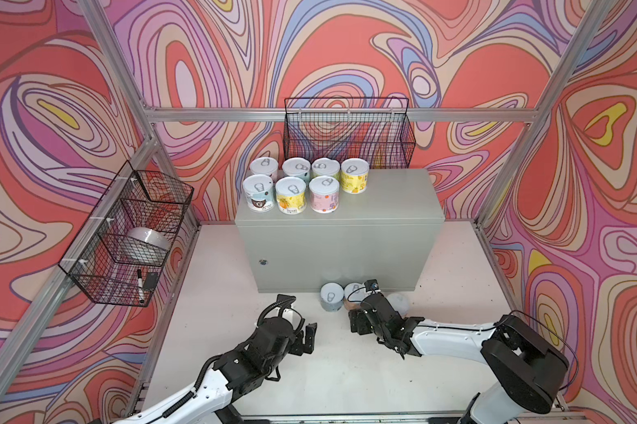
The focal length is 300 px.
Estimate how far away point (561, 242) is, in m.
0.849
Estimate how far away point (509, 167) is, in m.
1.072
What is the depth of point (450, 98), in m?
0.914
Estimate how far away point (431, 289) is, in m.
1.044
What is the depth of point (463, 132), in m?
1.003
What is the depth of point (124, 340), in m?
0.836
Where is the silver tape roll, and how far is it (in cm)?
(145, 240), 74.7 cm
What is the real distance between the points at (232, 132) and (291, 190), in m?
0.412
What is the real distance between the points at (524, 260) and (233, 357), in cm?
96.9
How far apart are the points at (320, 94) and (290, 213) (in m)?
0.413
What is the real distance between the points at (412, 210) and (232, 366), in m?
0.560
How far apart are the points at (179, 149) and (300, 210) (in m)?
0.557
